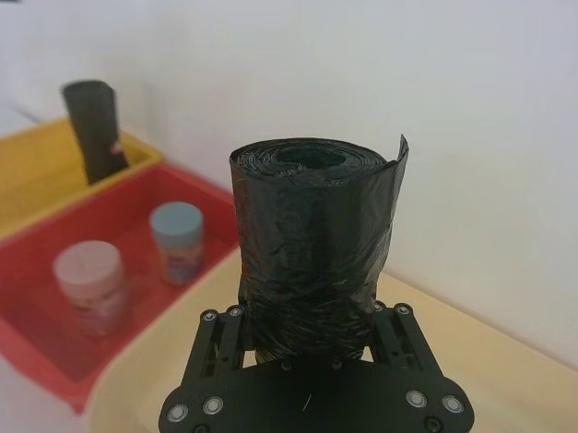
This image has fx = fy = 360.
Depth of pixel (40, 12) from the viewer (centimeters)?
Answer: 47.2
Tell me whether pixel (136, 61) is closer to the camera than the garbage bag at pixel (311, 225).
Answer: No
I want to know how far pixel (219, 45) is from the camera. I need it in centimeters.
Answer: 34.4
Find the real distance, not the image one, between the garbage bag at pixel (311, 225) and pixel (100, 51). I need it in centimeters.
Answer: 47.5
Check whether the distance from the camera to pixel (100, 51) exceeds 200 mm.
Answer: Yes
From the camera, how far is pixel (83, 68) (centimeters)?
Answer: 48.3
